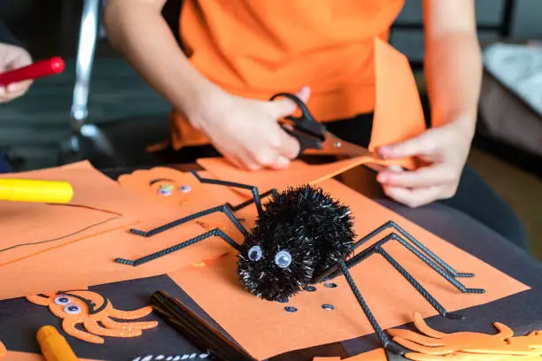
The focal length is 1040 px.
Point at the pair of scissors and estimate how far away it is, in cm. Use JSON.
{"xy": [321, 136], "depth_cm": 107.3}
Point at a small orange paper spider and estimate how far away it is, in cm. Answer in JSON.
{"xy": [92, 315], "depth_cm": 74.5}
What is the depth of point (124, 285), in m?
0.795
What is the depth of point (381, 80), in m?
1.051
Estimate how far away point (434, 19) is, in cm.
124.5
